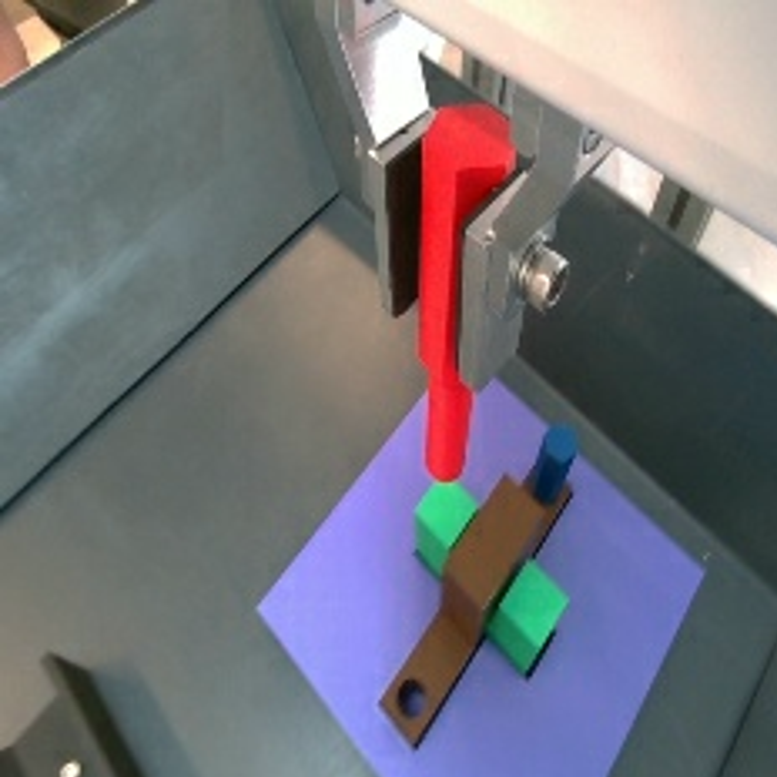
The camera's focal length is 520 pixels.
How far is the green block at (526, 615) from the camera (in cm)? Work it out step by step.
Physical size ≈ 5.1 cm
Opposite edges: (505, 652), (548, 580)
Size in the image = √((548 - 505)² + (652 - 580)²) = 84 px
Depth = focal length · physical size / size in the image = 520 · 5.1 / 84 = 31.6 cm
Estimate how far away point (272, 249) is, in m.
0.561
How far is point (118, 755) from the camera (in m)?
0.364
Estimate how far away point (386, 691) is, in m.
0.340
